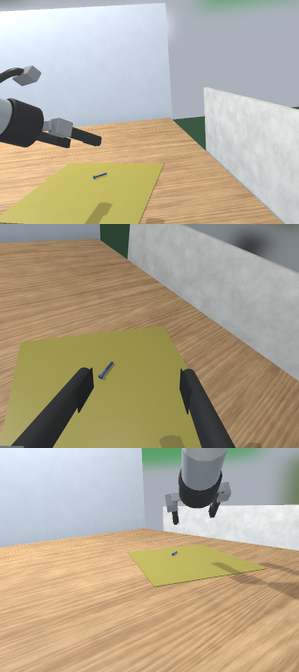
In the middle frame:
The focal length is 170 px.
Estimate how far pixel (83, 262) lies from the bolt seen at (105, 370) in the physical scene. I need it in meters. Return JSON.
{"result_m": 0.46}

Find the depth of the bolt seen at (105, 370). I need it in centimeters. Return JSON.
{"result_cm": 30}

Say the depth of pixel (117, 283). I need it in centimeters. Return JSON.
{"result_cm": 54}

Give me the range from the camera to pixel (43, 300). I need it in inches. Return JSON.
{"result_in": 17}

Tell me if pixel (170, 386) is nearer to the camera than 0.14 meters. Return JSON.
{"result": false}

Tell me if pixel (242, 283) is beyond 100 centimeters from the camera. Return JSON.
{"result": false}

